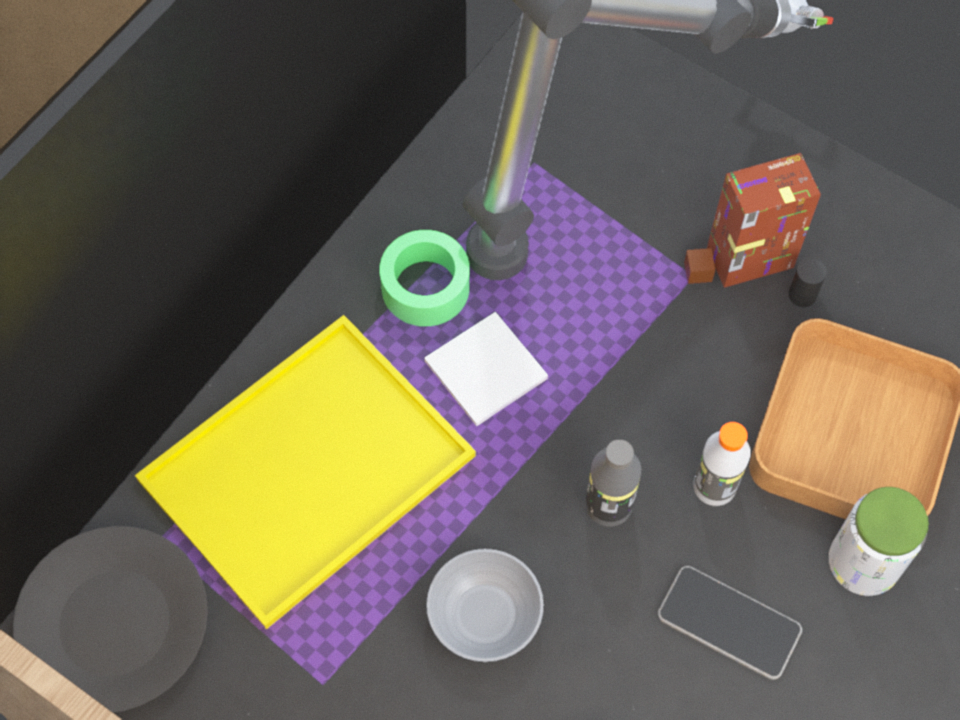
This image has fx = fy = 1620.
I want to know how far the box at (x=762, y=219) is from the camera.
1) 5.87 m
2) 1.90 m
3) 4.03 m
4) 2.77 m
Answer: 2
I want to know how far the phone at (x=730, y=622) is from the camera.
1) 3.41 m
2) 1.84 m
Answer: 2
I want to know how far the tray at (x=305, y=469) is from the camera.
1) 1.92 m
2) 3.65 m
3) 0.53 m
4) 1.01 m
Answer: 1
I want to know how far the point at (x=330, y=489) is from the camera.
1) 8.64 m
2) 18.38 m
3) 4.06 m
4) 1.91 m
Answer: 4
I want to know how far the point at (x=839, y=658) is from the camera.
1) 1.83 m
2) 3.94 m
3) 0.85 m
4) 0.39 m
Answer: 1
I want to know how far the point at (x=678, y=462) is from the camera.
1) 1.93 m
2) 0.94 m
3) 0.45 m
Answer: 1
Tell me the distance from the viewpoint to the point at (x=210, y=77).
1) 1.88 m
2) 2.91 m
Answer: 1
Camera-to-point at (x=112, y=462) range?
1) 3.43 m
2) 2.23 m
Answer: 2
